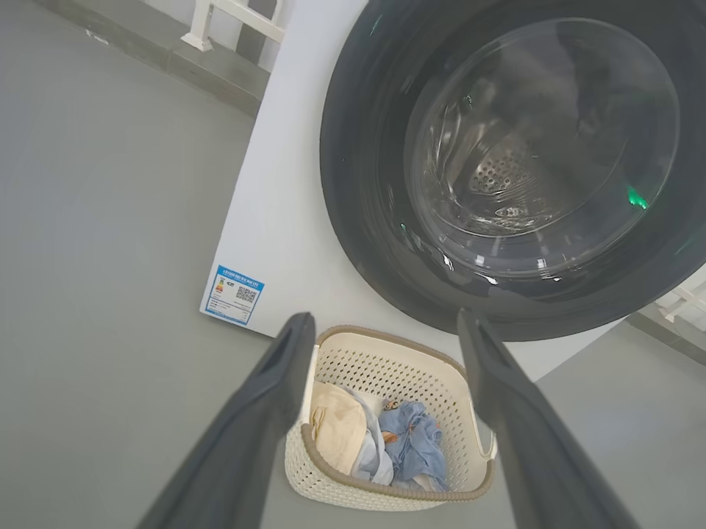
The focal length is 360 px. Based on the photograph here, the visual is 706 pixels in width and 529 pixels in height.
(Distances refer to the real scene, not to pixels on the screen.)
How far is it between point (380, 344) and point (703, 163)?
47.7cm

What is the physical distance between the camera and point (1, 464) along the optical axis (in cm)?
39.4

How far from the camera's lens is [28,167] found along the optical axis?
669 mm

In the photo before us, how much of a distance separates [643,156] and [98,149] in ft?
3.13

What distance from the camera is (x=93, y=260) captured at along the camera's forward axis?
1.987 feet

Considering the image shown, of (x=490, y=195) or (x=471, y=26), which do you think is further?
(x=490, y=195)

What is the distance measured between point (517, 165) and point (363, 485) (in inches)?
16.50

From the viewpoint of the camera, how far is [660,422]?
3.332ft

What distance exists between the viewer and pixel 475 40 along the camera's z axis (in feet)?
1.07

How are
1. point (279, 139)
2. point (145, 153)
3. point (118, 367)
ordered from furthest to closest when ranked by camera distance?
point (145, 153)
point (118, 367)
point (279, 139)

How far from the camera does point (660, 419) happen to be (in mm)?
1028

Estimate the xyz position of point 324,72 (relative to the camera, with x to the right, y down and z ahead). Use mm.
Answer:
(-28, -187, 354)

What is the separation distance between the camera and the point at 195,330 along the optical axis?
596 millimetres

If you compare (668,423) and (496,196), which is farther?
(668,423)

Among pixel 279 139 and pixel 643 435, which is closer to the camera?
pixel 279 139

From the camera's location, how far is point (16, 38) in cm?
91.2

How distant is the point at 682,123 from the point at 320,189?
0.40 metres

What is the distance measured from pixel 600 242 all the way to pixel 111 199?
813 mm

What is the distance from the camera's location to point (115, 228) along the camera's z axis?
66.5cm

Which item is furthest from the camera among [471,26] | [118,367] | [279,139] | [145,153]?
[145,153]

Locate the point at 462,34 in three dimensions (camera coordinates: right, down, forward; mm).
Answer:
(100, -213, 318)

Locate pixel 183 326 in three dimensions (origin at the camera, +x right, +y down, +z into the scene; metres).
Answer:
(-0.259, 0.096, 0.593)
